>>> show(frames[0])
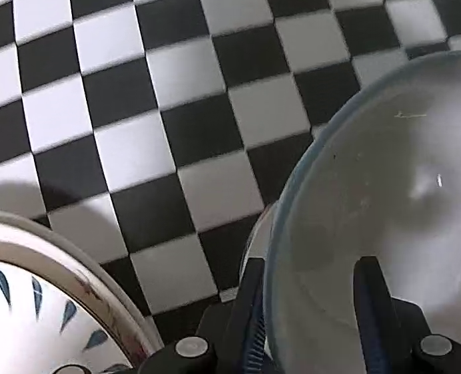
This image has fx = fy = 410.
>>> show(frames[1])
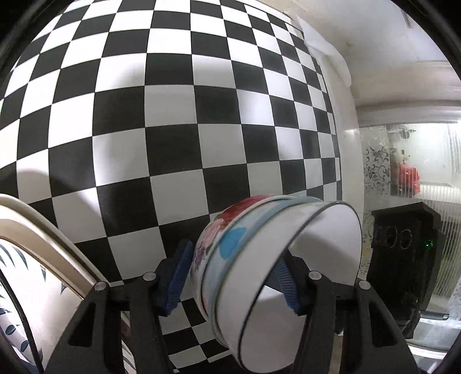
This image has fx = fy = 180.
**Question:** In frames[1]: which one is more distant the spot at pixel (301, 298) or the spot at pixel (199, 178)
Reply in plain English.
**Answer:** Ranking the spot at pixel (301, 298) and the spot at pixel (199, 178) by depth, the farther comes out as the spot at pixel (199, 178).

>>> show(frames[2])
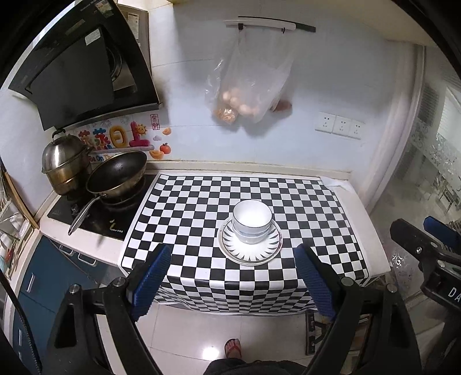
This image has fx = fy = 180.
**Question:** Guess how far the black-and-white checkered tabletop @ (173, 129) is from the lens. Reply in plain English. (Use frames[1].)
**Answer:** The distance from the camera to the black-and-white checkered tabletop @ (173, 129) is 0.13 metres.

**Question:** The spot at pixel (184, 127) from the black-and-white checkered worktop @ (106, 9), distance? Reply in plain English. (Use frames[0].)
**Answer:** Taking depth into account, the spot at pixel (184, 127) and the black-and-white checkered worktop @ (106, 9) are 0.10 metres apart.

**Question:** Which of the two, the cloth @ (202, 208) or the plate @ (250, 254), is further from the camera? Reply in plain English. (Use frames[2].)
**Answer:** Of the cloth @ (202, 208) and the plate @ (250, 254), the more distant from the viewpoint is the cloth.

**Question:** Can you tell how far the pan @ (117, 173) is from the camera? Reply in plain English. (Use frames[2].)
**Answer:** The depth at the pan @ (117, 173) is 0.72 metres.

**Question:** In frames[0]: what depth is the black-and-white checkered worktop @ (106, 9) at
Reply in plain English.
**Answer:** Seen from the camera, the black-and-white checkered worktop @ (106, 9) lies at a depth of 0.25 metres.

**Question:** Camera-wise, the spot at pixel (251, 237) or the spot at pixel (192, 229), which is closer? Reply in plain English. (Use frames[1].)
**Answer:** Comparing how far the spot at pixel (251, 237) and the spot at pixel (192, 229) are from the camera, the nearer is the spot at pixel (251, 237).

